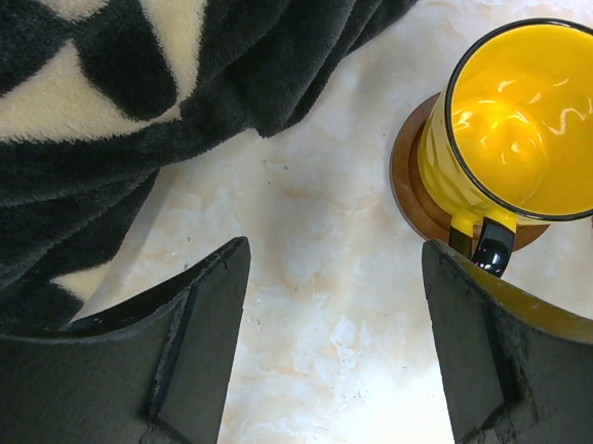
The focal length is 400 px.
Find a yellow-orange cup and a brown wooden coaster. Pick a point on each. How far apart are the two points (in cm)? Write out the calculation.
Yellow-orange cup: at (539, 133), depth: about 24.0 cm
Brown wooden coaster: at (429, 220), depth: about 24.6 cm
Offset across the image: about 8.4 cm
Depth offset = 24.6 - 24.0 = 0.6 cm
Total distance = sqrt(offset across the image^2 + depth offset^2) = sqrt(8.4^2 + 0.6^2) = 8.4 cm
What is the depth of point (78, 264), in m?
0.199
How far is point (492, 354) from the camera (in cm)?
8.3
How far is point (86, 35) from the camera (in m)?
0.105
